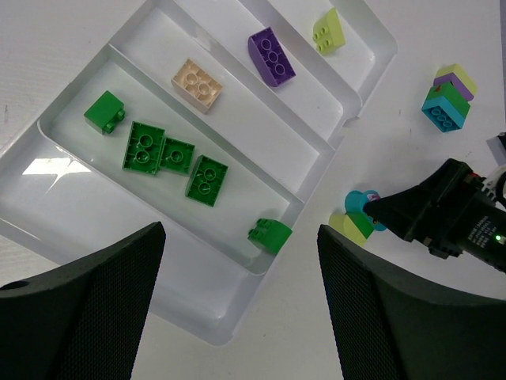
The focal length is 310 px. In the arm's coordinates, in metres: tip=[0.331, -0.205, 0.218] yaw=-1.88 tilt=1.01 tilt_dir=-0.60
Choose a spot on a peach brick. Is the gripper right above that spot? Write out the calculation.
Peach brick: pixel (198, 84)
Where the gripper would land: (172, 219)
Error right in the image ≈ 0.021 m
Error up in the image ≈ 0.144 m
Image right, in the arm's axes = (cos(yaw), sin(yaw)) = (cos(-1.88), sin(-1.88)) = (-0.304, -0.953)
Image up, in the arm's axes = (-sin(yaw), cos(yaw)) = (0.953, -0.304)
Move = error right * image right + error up * image up = 0.021 * (-0.304, -0.953) + 0.144 * (0.953, -0.304) = (0.131, -0.064) m
New position = tip + move = (0.331, -0.205) + (0.131, -0.064) = (0.462, -0.269) m
Length of the move = sqrt(0.131^2 + (-0.064)^2) = 0.146 m
Lined up (within 0.02 m)? 0.146 >= 0.02, so no
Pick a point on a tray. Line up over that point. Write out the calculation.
Tray: pixel (198, 333)
Where the gripper would land: (172, 219)
Error right in the image ≈ 0.027 m
Error up in the image ≈ -0.116 m
Image right, in the arm's axes = (cos(yaw), sin(yaw)) = (cos(-1.88), sin(-1.88)) = (-0.304, -0.953)
Image up, in the arm's axes = (-sin(yaw), cos(yaw)) = (0.953, -0.304)
Move = error right * image right + error up * image up = 0.027 * (-0.304, -0.953) + (-0.116) * (0.953, -0.304) = (-0.119, 0.010) m
New position = tip + move = (0.331, -0.205) + (-0.119, 0.010) = (0.212, -0.195) m
Length of the move = sqrt((-0.119)^2 + 0.010^2) = 0.119 m
Lined up to begin with (within 0.02 m)? 0.119 >= 0.02, so no
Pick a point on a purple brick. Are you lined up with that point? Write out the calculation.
Purple brick: pixel (270, 56)
Where the gripper would land: (172, 219)
Error right in the image ≈ 0.110 m
Error up in the image ≈ 0.196 m
Image right, in the arm's axes = (cos(yaw), sin(yaw)) = (cos(-1.88), sin(-1.88)) = (-0.304, -0.953)
Image up, in the arm's axes = (-sin(yaw), cos(yaw)) = (0.953, -0.304)
Move = error right * image right + error up * image up = 0.110 * (-0.304, -0.953) + 0.196 * (0.953, -0.304) = (0.153, -0.164) m
New position = tip + move = (0.331, -0.205) + (0.153, -0.164) = (0.484, -0.369) m
Length of the move = sqrt(0.153^2 + (-0.164)^2) = 0.224 m
Lined up (within 0.02 m)? 0.224 >= 0.02, so no
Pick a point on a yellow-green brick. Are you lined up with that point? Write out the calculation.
Yellow-green brick: pixel (327, 30)
Where the gripper would land: (172, 219)
Error right in the image ≈ 0.184 m
Error up in the image ≈ 0.240 m
Image right, in the arm's axes = (cos(yaw), sin(yaw)) = (cos(-1.88), sin(-1.88)) = (-0.304, -0.953)
Image up, in the arm's axes = (-sin(yaw), cos(yaw)) = (0.953, -0.304)
Move = error right * image right + error up * image up = 0.184 * (-0.304, -0.953) + 0.240 * (0.953, -0.304) = (0.173, -0.248) m
New position = tip + move = (0.331, -0.205) + (0.173, -0.248) = (0.504, -0.453) m
Length of the move = sqrt(0.173^2 + (-0.248)^2) = 0.302 m
Lined up (within 0.02 m)? 0.302 >= 0.02, so no
